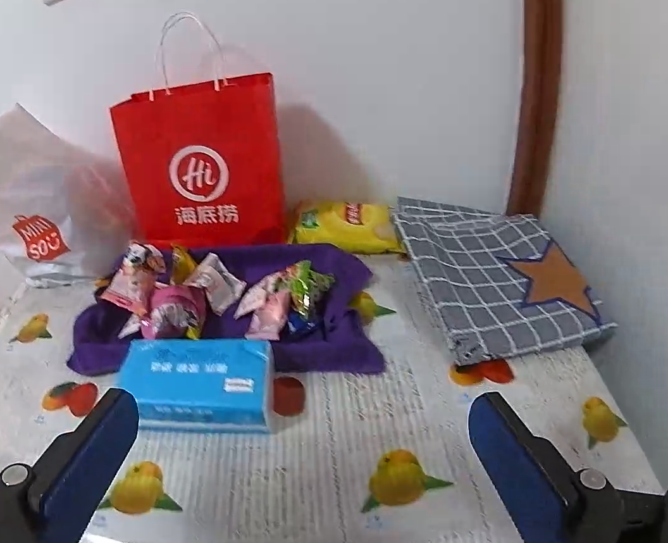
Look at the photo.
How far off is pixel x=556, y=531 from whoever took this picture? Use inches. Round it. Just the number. 2
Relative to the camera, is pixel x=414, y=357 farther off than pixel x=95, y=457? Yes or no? Yes
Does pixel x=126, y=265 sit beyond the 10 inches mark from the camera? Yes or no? Yes
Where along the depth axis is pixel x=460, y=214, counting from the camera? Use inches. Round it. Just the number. 27
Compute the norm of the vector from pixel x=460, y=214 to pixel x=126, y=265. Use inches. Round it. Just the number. 22
